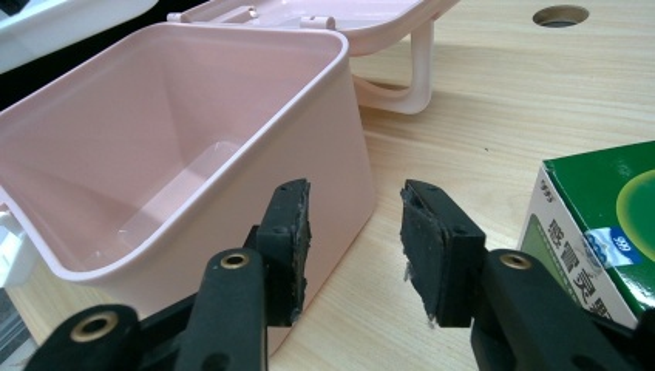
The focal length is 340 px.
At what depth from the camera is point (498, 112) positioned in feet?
0.936

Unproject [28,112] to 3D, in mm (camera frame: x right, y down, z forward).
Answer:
(-210, -51, 234)

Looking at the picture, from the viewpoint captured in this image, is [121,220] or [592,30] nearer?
[121,220]

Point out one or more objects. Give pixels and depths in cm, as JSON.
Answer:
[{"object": "green carton", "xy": [603, 224], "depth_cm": 12.4}]

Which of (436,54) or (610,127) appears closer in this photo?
(610,127)

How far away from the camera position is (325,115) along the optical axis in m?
0.161

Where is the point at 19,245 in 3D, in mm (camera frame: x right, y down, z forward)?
(-139, 27, 151)

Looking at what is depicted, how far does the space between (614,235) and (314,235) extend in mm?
131

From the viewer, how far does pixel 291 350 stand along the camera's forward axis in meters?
0.199

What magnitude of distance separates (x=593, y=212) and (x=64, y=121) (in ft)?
1.080

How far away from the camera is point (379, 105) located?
300 mm

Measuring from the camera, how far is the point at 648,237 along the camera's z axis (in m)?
0.117

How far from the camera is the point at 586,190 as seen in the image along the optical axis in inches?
5.30

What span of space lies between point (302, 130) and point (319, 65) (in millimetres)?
59

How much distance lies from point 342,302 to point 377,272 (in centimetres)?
2.9

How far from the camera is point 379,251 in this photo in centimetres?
22.7

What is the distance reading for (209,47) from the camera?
0.244 metres

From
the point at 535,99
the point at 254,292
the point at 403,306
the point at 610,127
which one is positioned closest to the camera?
the point at 254,292
